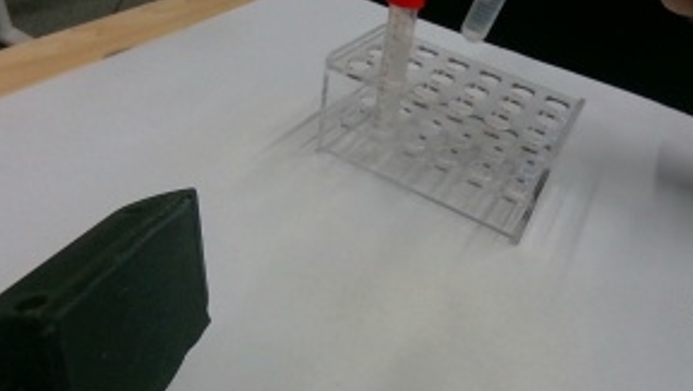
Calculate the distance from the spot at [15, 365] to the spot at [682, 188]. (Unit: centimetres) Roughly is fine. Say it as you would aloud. Forty-five centimetres
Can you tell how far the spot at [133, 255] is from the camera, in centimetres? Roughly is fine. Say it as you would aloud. Seven centimetres
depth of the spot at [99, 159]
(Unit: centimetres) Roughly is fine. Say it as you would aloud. Thirty-five centimetres
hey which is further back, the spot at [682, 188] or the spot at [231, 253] The spot at [682, 188]
